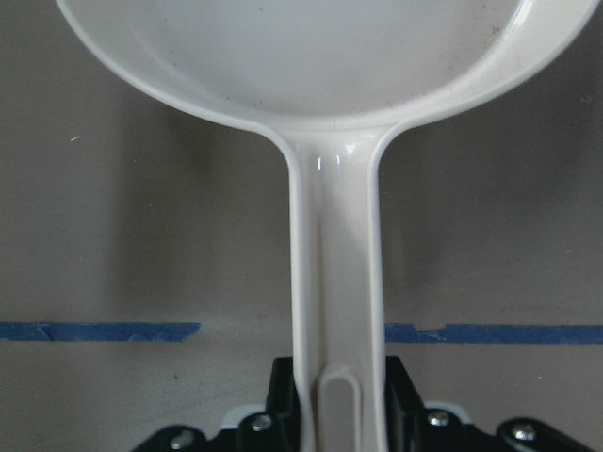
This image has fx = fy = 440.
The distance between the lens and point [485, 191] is 22.6 cm.
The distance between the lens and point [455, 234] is 22.8 cm.
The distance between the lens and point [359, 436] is 15.3 cm.
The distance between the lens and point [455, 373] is 23.3 cm.
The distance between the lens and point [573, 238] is 22.7 cm.
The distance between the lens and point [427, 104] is 20.3 cm.
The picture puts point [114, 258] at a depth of 23.2 cm.
